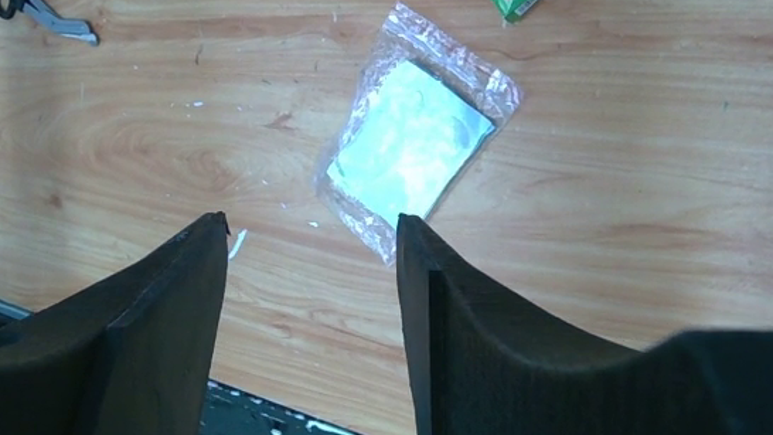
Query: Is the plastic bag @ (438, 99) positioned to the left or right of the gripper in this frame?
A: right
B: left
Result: A: right
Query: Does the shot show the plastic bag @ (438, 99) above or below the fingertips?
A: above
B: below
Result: A: above
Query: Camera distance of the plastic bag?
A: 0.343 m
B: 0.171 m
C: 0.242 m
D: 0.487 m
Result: A: 0.343 m
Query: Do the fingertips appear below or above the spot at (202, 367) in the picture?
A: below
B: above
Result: B: above
